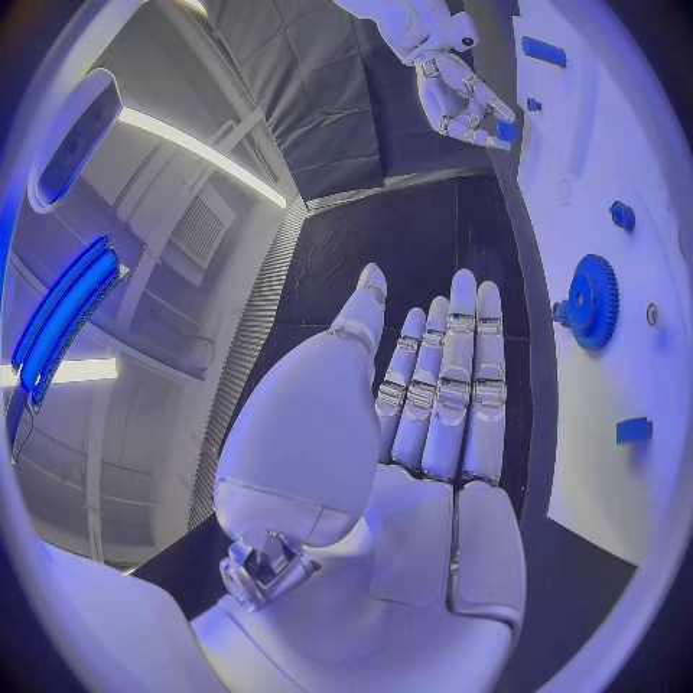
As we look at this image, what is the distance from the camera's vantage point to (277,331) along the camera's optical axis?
117.7 centimetres

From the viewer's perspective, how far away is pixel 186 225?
4.603 feet

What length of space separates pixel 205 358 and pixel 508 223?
2353 mm

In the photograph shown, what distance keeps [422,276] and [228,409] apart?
146.7cm

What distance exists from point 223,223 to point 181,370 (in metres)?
1.35

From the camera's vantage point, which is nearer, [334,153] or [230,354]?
[334,153]

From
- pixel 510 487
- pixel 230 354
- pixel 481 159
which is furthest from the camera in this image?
pixel 230 354

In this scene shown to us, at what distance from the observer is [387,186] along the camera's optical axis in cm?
110.4

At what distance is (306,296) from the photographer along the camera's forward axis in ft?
3.71

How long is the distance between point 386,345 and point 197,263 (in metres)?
2.03

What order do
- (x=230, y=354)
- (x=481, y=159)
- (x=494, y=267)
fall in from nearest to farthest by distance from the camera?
(x=494, y=267), (x=481, y=159), (x=230, y=354)

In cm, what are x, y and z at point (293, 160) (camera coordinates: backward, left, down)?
(-108.1, 38.8, -106.0)

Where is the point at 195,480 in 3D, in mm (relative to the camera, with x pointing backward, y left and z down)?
(-1242, 1344, 909)

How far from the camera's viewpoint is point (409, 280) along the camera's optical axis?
81.6 cm

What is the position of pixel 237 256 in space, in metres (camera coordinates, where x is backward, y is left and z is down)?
(-1.833, 1.227, -0.828)

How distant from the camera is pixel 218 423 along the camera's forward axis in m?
1.31

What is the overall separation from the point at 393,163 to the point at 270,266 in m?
1.21

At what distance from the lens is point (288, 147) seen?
1007 millimetres

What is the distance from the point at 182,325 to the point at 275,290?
1045mm

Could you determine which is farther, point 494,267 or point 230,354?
point 230,354

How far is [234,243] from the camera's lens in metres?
1.83

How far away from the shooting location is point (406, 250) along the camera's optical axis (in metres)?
0.87

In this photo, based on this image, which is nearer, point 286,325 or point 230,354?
point 286,325
